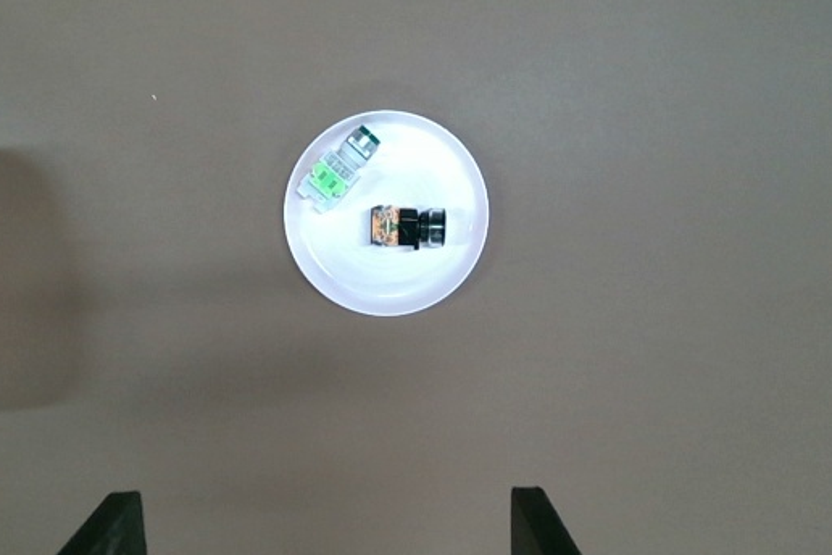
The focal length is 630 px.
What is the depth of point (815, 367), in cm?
57.7
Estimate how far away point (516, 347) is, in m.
0.589
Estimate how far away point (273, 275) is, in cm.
59.2
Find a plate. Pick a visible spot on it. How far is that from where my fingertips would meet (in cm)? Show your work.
Where the fingertips would meet: pixel (326, 500), depth: about 16.4 cm
Plate: pixel (423, 170), depth: about 57.0 cm
Ahead = object depth - fingertip depth = 57.0 - 16.4 = 40.6 cm
Right of the fingertips: about 6.1 cm
Down from the fingertips: about -15.4 cm
Straight-line distance = sqrt(ahead^2 + right^2 + down^2) = sqrt(40.6^2 + 6.1^2 + (-15.4)^2) = 43.8 cm
